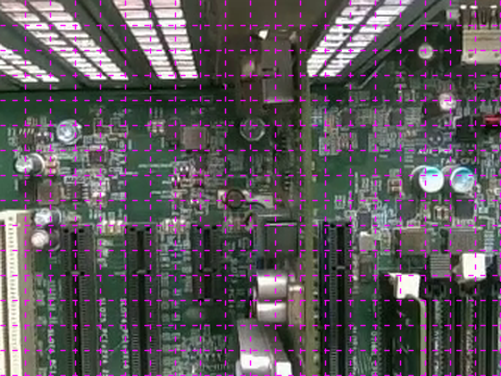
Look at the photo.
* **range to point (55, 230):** 183 mm
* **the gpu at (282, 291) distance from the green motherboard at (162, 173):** 73 mm
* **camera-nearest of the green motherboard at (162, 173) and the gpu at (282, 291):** the gpu
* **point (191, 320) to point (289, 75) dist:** 98 mm
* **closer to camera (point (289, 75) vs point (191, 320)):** point (289, 75)
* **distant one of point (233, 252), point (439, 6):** point (233, 252)
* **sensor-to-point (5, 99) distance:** 186 mm
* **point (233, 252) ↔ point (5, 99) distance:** 88 mm
